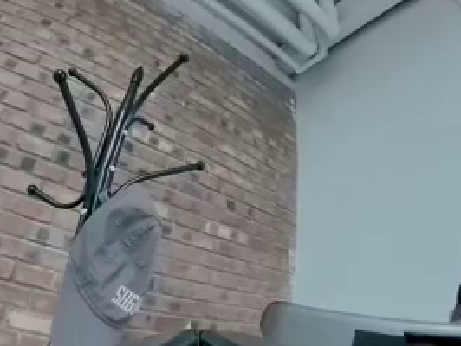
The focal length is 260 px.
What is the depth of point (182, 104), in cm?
104.2
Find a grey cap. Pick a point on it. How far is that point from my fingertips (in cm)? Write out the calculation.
Where the fingertips would meet: at (213, 324), depth ≈ 11.0 cm
Grey cap: at (110, 270), depth ≈ 31.4 cm
Ahead = object depth − fingertip depth = 31.4 − 11.0 = 20.4 cm
Right of the fingertips ≈ -11.5 cm
Down from the fingertips ≈ 3.0 cm
Straight-line distance = √(ahead² + right² + down²) = √(20.4² + (-11.5)² + 3.0²) = 23.6 cm
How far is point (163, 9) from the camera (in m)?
1.138
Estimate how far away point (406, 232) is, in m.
0.841
